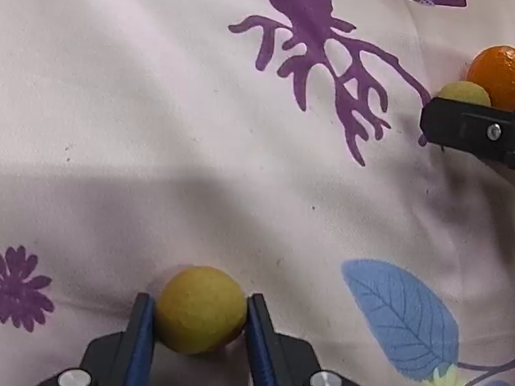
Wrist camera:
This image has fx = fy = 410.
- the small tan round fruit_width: 2.7 centimeters
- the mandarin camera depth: 14.7 centimeters
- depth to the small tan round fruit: 10.9 centimeters
